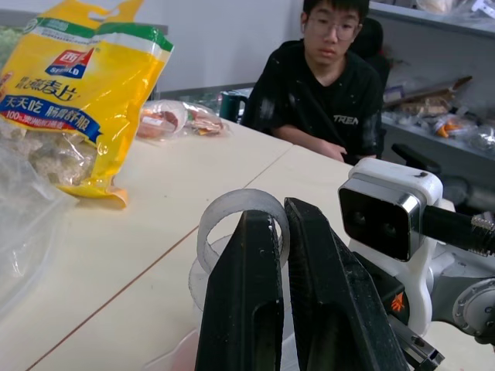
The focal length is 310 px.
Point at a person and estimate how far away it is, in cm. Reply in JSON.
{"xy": [332, 86], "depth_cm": 97.2}
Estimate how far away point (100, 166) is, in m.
0.400
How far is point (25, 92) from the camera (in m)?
0.391
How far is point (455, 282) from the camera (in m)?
0.206
